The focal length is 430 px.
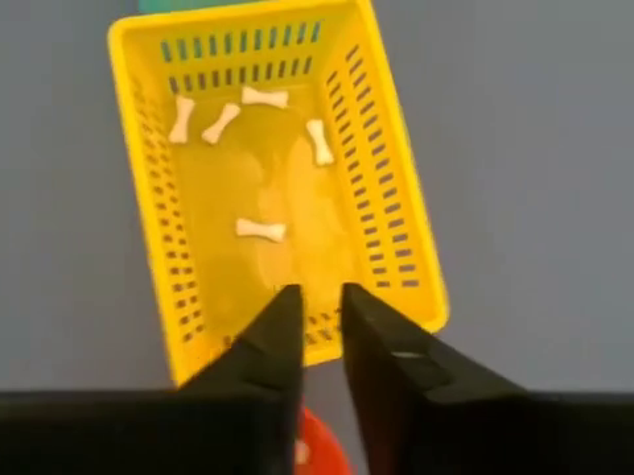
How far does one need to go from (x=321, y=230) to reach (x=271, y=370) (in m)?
0.169

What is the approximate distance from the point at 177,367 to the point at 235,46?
0.475 feet

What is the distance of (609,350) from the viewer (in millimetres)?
255

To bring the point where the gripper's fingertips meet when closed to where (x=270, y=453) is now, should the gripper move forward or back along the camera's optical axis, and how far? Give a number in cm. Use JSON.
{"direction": "back", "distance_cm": 7.2}

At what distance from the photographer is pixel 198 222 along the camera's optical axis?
0.713ft

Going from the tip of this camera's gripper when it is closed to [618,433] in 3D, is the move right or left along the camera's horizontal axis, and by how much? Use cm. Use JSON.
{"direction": "right", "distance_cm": 2.4}

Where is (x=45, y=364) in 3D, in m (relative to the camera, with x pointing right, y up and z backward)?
(-0.133, -0.062, -0.198)

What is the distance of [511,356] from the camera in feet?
0.800

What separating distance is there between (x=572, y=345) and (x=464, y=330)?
65 mm

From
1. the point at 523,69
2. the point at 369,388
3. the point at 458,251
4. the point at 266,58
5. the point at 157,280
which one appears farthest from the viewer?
the point at 523,69

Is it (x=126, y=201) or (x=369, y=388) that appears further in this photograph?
(x=126, y=201)

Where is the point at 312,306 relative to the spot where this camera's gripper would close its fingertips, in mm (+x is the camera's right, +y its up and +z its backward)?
(-4, -17, -113)

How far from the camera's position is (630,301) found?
26.2 centimetres

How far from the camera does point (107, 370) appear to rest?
203mm

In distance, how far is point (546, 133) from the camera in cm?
26.6

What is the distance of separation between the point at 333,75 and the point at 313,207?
70 mm

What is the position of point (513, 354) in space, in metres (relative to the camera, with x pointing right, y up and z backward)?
(0.107, -0.064, -0.244)

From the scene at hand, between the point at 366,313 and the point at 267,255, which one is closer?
the point at 366,313

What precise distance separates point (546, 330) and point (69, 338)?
25.4cm

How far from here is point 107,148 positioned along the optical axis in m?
0.217

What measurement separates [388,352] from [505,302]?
0.196m

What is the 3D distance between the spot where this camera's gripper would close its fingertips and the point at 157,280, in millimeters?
80

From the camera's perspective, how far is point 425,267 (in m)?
0.183

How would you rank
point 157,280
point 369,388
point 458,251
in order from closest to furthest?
point 369,388 < point 157,280 < point 458,251

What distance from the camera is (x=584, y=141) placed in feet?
0.887

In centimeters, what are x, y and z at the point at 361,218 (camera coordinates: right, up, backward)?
(2.2, 1.0, -22.7)
